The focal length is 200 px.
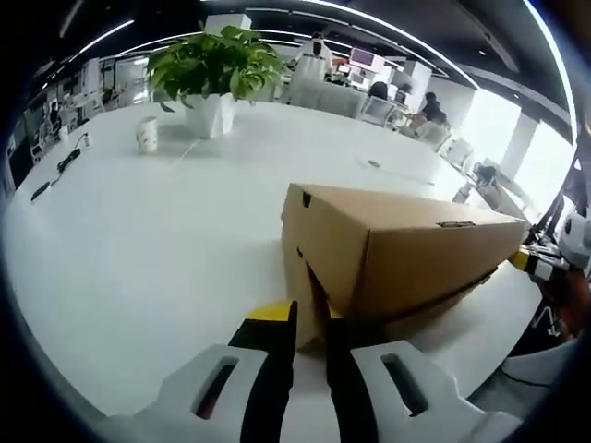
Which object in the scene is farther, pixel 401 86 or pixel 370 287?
pixel 401 86

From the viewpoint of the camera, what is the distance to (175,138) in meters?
0.429

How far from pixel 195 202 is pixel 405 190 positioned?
1.556 feet

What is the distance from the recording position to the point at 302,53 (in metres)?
1.930

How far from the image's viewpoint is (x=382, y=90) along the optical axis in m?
2.156

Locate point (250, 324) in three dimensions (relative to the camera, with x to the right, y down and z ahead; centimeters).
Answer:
(-2.7, 5.5, 8.4)

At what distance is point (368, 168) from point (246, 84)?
37.0 cm

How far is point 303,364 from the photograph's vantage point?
0.492ft

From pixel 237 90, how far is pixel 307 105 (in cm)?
86.3

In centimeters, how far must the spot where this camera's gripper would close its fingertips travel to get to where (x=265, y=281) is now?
10.0

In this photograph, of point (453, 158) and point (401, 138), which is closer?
point (401, 138)

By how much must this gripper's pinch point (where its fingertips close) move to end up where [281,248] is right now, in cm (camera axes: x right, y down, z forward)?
(-2.7, -0.7, 12.6)

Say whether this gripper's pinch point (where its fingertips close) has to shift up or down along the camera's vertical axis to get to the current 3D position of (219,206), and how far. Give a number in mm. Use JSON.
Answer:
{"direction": "up", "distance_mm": 64}

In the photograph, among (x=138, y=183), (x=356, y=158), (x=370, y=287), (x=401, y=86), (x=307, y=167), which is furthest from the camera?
(x=401, y=86)

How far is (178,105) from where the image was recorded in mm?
697

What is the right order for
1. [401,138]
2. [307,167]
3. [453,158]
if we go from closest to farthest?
[307,167]
[401,138]
[453,158]

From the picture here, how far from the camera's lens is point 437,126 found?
6.905 ft

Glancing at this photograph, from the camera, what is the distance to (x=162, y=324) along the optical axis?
0.140 metres

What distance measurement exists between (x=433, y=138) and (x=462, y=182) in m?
2.086

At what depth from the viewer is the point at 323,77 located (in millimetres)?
2226

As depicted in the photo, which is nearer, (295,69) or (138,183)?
(138,183)

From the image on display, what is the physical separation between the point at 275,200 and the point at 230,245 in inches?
4.53

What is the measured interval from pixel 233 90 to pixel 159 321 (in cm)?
39.1

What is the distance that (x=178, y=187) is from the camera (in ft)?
0.960

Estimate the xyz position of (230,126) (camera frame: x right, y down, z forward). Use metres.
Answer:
(-0.215, -0.259, 0.503)

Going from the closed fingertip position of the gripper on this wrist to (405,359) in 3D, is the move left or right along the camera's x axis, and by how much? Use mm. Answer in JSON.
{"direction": "right", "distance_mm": 40}

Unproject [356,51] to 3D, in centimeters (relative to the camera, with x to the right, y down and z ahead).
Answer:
(88.8, -274.3, 231.8)
